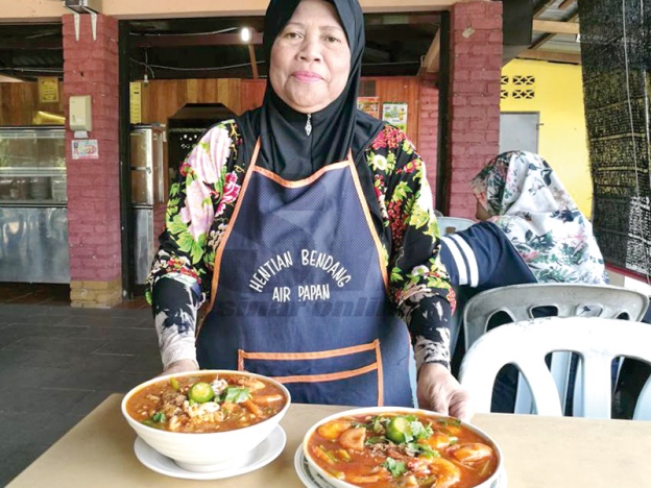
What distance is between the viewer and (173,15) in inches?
194

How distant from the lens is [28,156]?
5.89m

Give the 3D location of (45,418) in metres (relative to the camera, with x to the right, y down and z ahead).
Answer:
(-1.42, 0.89, 2.90)

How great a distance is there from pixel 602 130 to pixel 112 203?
4.07 metres

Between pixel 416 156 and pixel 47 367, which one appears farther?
pixel 47 367

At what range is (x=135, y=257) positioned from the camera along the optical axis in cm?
558

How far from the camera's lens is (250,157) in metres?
1.35

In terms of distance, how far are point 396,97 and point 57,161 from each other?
4286 mm

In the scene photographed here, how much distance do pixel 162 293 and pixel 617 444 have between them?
91cm

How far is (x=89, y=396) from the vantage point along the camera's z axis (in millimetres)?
3191

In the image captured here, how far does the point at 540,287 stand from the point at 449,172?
310 cm

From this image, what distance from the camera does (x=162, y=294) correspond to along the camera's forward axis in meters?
1.22

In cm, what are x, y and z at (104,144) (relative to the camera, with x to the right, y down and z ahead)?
(-194, -87, 502)

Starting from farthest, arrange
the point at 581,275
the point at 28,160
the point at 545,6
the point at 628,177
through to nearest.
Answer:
1. the point at 545,6
2. the point at 28,160
3. the point at 628,177
4. the point at 581,275

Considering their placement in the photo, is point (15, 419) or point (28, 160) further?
point (28, 160)

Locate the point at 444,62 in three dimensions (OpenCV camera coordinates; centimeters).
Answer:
(100, -153, 479)

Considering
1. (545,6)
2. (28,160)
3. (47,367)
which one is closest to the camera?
(47,367)

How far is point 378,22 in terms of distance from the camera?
16.4ft

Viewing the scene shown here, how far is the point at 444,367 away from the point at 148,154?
4953 millimetres

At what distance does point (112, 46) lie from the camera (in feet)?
16.5

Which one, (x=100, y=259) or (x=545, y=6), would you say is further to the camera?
(x=545, y=6)

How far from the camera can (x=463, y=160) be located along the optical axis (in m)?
4.68

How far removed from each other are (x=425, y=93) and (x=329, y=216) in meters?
6.81
